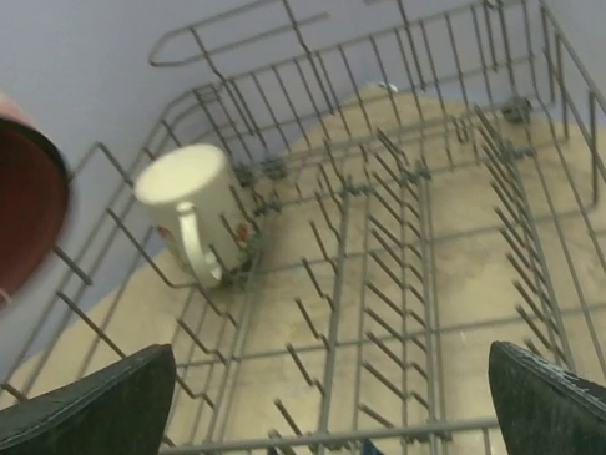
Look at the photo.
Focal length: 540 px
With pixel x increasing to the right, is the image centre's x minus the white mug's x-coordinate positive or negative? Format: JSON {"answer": "positive"}
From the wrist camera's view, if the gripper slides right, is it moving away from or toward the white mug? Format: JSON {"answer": "away from"}
